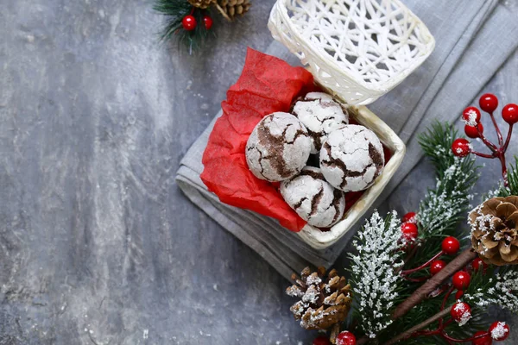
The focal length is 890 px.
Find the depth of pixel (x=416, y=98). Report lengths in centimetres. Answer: About 70.7 cm.
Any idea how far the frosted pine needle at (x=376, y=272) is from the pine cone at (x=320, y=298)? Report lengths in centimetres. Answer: Best guess: 5.0 cm.
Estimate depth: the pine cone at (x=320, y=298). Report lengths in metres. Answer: Maybe 0.664 m.
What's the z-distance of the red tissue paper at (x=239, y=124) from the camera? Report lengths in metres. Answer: 0.669 m.
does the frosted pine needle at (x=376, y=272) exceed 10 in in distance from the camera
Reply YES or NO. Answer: YES
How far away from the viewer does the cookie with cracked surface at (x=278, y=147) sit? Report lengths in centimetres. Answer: Somewhere near 63.7 cm.
